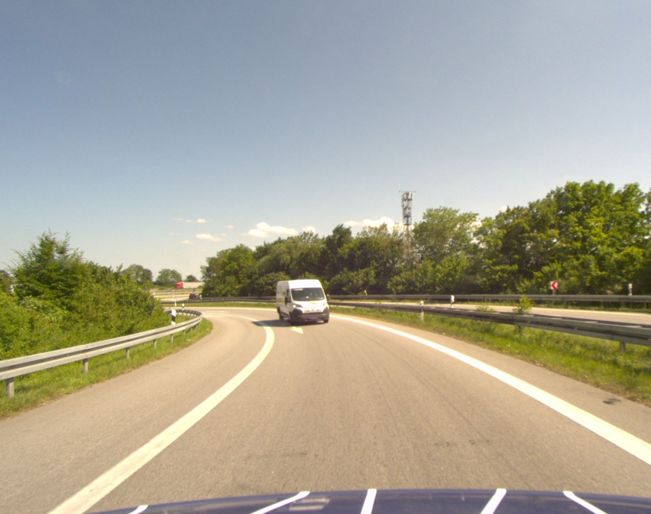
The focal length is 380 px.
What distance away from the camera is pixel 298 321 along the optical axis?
19.8 meters

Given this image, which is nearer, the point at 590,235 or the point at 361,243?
the point at 590,235

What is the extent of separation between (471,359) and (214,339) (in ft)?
40.0

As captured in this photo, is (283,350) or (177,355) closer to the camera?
(283,350)

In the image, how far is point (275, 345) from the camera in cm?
1334

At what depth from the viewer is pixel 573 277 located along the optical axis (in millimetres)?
24022

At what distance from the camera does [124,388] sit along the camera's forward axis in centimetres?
823

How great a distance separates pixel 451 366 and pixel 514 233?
90.6 ft

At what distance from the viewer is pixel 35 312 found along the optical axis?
14774 mm

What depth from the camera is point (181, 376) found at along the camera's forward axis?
29.7ft

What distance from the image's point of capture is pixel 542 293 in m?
25.3

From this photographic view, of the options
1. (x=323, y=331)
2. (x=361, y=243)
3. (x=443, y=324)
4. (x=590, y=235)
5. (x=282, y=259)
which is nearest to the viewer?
(x=443, y=324)

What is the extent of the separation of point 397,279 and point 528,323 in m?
34.2

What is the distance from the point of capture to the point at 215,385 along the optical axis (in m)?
7.81

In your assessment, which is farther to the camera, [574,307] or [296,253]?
[296,253]

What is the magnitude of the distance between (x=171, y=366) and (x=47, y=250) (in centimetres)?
904

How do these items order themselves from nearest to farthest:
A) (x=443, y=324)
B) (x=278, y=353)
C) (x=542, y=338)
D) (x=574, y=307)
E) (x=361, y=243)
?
(x=542, y=338)
(x=278, y=353)
(x=443, y=324)
(x=574, y=307)
(x=361, y=243)

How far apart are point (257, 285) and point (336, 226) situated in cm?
1897

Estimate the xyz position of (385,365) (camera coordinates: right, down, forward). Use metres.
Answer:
(1.42, 2.48, 8.43)

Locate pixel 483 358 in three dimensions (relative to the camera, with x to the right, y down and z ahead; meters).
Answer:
(3.65, 2.32, 8.15)

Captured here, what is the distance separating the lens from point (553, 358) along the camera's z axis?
24.1 ft

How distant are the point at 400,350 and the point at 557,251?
25.1 metres

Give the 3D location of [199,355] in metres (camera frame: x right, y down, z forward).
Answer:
(-3.90, 3.17, 12.51)
